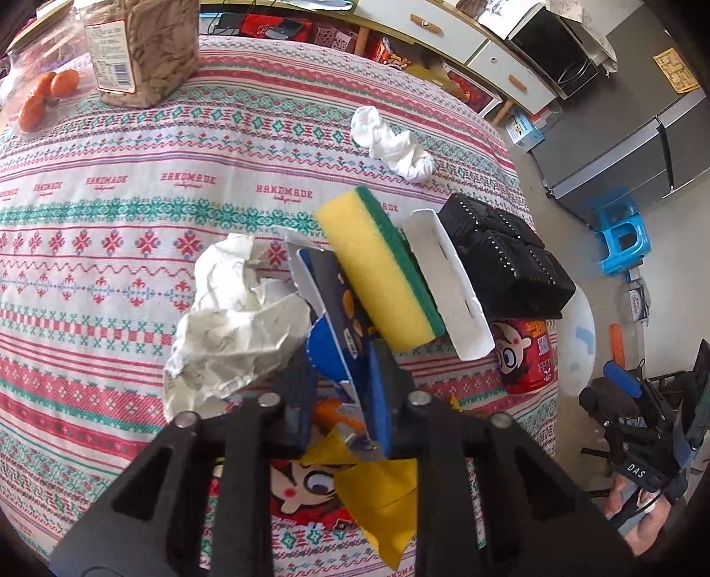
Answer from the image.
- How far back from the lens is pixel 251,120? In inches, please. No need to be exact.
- The camera is 7 inches from pixel 251,120.
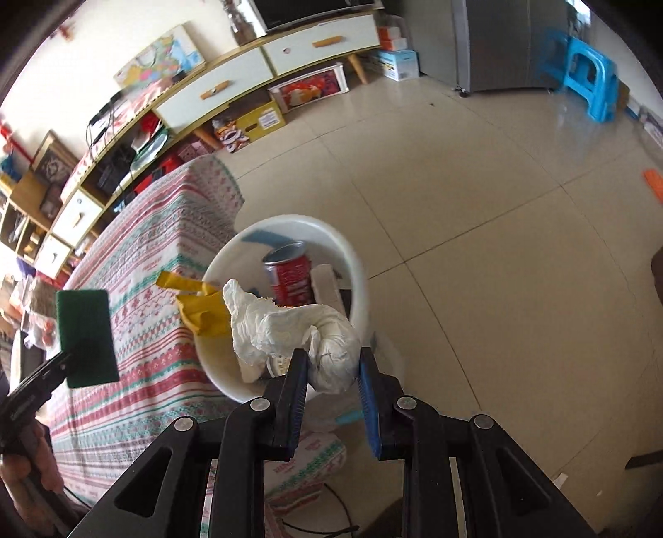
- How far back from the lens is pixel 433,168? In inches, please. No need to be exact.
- The camera is 24 inches from pixel 433,168.
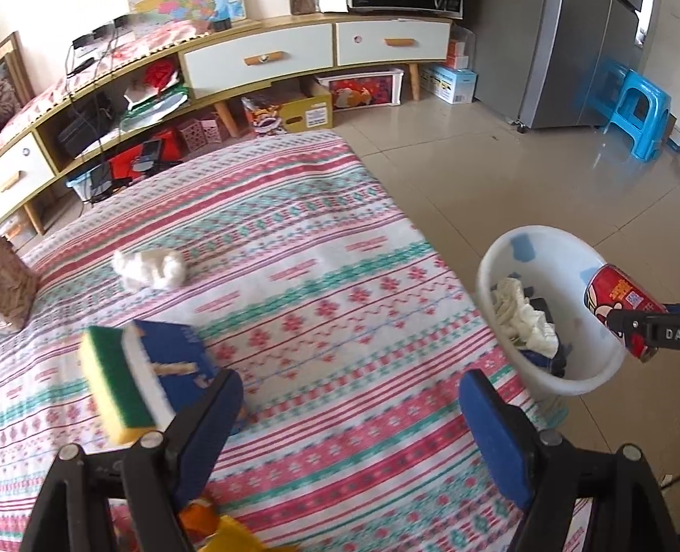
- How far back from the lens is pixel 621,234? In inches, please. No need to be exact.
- The camera is 28 inches from pixel 621,234.
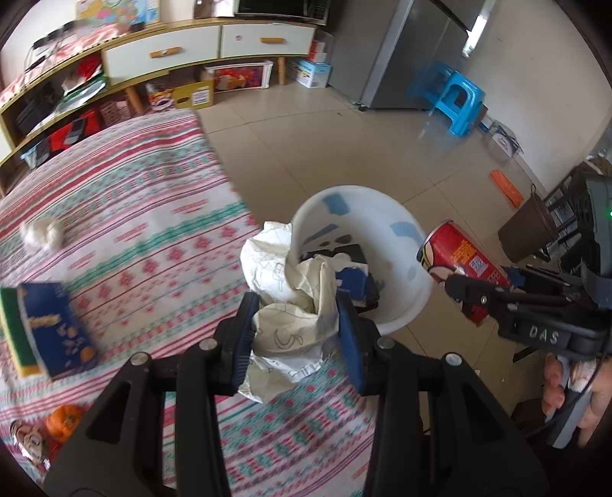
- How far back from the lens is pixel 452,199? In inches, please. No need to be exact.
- The camera is 34 inches from pixel 452,199.
